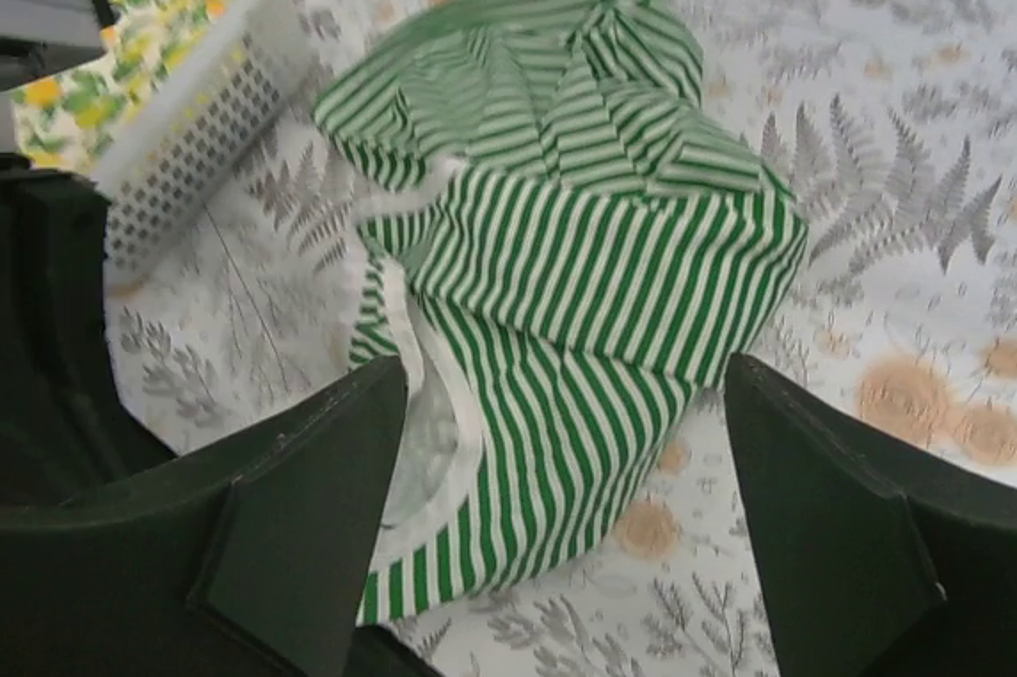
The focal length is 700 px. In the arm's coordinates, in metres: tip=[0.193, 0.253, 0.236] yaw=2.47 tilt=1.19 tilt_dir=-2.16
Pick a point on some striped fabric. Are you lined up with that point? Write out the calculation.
Striped fabric: at (607, 246)
Spot straight below the gripper: (645, 445)
Error right in the image ~ -0.014 m
Error up in the image ~ 0.091 m
Image right, in the arm's axes = (cos(yaw), sin(yaw)) = (cos(2.47), sin(2.47)) = (-0.783, 0.622)
Image up, in the arm's axes = (-sin(yaw), cos(yaw)) = (-0.622, -0.783)
Move = error right * image right + error up * image up = -0.014 * (-0.783, 0.622) + 0.091 * (-0.622, -0.783) = (-0.046, -0.080) m
Target = tip + move = (0.193, 0.253) + (-0.046, -0.080) = (0.147, 0.173) m
Distance to move = sqrt((-0.046)**2 + (-0.080)**2) = 0.092 m
Lined up (within 0.02 m)? 0.092 >= 0.02, so no
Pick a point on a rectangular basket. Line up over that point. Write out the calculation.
Rectangular basket: at (164, 166)
Spot straight below the gripper: (645, 445)
Error right in the image ~ -0.261 m
Error up in the image ~ 0.152 m
Image right, in the arm's axes = (cos(yaw), sin(yaw)) = (cos(2.47), sin(2.47)) = (-0.783, 0.622)
Image up, in the arm's axes = (-sin(yaw), cos(yaw)) = (-0.622, -0.783)
Move = error right * image right + error up * image up = -0.261 * (-0.783, 0.622) + 0.152 * (-0.622, -0.783) = (0.110, -0.281) m
Target = tip + move = (0.193, 0.253) + (0.110, -0.281) = (0.303, -0.028) m
Distance to move = sqrt(0.110**2 + (-0.281)**2) = 0.302 m
Lined up before the move (within 0.02 m)? 0.302 >= 0.02, so no
